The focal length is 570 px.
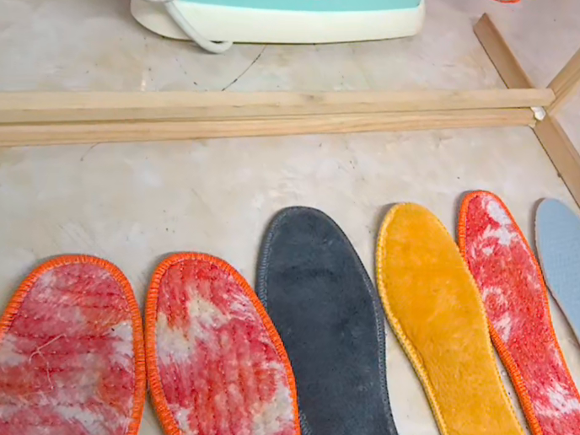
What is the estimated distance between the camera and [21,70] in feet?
1.394

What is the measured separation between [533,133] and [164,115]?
0.363 meters

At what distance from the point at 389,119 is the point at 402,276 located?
0.154m

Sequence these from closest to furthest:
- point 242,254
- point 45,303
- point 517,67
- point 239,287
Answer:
point 45,303
point 239,287
point 242,254
point 517,67

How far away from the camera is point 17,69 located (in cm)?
42.5

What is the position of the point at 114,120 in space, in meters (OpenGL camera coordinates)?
(-0.111, 0.061, -0.423)

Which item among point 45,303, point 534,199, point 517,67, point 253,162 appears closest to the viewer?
point 45,303

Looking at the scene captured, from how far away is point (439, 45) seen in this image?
23.27 inches

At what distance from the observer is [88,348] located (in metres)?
0.326

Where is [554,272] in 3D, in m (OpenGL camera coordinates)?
(0.232, -0.045, -0.455)

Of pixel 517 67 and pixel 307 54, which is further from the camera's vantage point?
pixel 517 67

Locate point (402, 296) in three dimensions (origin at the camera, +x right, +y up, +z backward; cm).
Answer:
(8.3, -5.3, -39.4)

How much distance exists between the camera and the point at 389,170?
46.8 centimetres

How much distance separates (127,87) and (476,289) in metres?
0.289

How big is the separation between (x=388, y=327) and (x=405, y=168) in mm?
147

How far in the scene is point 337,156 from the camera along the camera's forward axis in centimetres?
46.2

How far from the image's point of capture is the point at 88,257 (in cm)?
35.6

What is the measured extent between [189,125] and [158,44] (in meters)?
0.079

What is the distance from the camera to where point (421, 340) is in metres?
0.378

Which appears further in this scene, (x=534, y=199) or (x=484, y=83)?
(x=484, y=83)

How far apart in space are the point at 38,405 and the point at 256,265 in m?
0.139

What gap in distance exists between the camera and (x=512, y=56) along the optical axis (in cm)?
58.3

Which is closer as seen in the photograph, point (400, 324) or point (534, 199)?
point (400, 324)
